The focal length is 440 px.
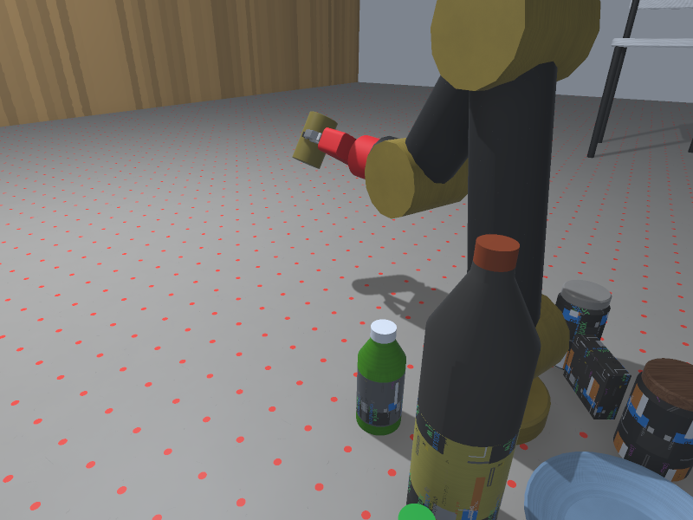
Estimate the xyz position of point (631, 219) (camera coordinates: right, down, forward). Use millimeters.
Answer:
(799, -113, 1229)

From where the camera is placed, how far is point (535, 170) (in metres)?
0.44

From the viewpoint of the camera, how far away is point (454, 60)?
1.413ft

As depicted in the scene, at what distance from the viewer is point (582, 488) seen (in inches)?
18.73

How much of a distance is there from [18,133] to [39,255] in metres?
1.70

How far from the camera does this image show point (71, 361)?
0.67m

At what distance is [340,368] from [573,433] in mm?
318

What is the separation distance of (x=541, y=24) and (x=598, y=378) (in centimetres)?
42.8

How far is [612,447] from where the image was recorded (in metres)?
0.53

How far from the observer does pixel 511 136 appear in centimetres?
43.0

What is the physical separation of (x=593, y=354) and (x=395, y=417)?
0.901 feet

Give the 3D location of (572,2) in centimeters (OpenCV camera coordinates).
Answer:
(20.3, -23.1, 39.4)

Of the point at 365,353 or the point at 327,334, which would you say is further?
the point at 327,334

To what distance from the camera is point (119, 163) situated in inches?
67.99

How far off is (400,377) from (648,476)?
0.925ft

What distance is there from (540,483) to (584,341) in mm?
218

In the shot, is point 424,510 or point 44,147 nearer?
point 424,510

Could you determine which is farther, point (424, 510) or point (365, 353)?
point (365, 353)

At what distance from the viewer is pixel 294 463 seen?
1.671 ft

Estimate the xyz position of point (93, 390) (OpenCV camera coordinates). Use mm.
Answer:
(-352, 182, 611)

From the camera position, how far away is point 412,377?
2.105 feet

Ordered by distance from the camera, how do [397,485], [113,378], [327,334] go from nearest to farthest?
1. [397,485]
2. [113,378]
3. [327,334]

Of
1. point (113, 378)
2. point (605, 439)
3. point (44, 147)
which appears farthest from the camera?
point (44, 147)
